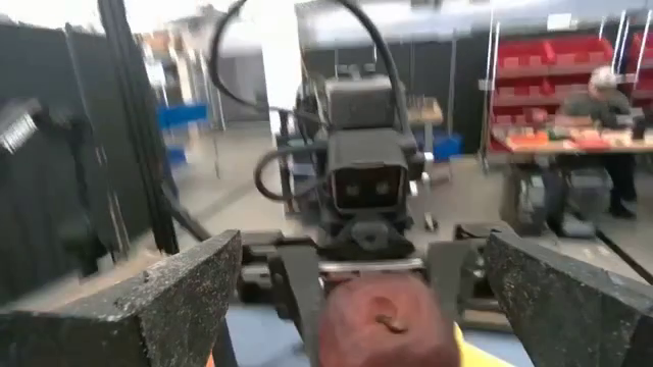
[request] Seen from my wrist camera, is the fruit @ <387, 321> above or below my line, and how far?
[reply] Roughly 1.7 inches down.
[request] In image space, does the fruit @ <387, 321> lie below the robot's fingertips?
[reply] Yes.
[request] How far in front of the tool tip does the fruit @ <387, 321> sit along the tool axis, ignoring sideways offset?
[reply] 0.4 inches along the approach axis.
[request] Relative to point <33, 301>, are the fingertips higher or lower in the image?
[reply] In the image, the fingertips appear higher than point <33, 301>.
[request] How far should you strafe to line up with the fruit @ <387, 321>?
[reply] That's 0.5 inches to the right.
